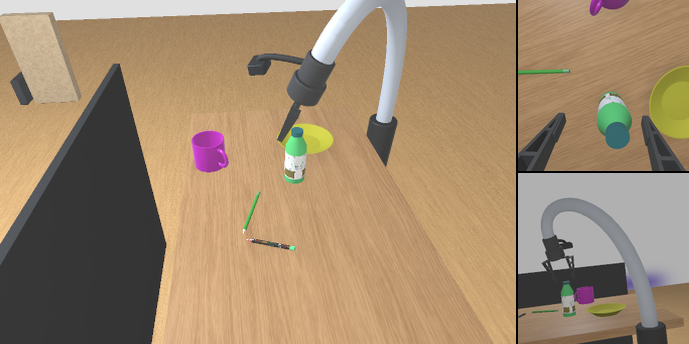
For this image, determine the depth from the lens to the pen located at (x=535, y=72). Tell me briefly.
Around 29.1 centimetres.
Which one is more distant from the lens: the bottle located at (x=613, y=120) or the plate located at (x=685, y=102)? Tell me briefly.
The plate.
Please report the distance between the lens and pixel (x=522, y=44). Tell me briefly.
29.0 centimetres.
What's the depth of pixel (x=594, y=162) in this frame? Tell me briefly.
About 33.3 centimetres.
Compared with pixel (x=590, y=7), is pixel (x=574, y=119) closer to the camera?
No
